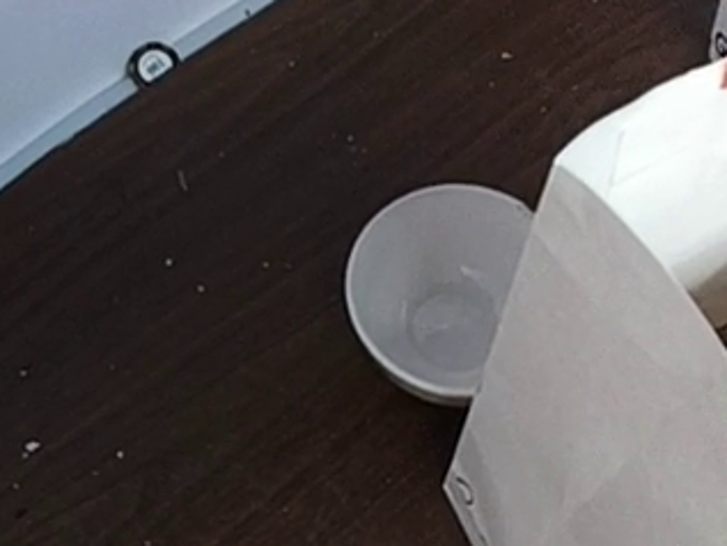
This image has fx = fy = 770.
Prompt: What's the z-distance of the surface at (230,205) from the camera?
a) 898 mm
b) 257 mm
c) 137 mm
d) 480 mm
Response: d) 480 mm

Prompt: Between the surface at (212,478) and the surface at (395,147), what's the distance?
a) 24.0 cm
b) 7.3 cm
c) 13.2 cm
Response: a) 24.0 cm

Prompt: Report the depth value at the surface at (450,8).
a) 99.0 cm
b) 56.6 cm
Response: b) 56.6 cm

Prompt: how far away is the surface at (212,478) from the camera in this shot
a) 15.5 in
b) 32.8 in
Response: a) 15.5 in

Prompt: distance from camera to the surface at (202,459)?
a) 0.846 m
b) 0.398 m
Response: b) 0.398 m

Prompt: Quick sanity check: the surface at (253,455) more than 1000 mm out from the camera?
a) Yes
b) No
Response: b) No

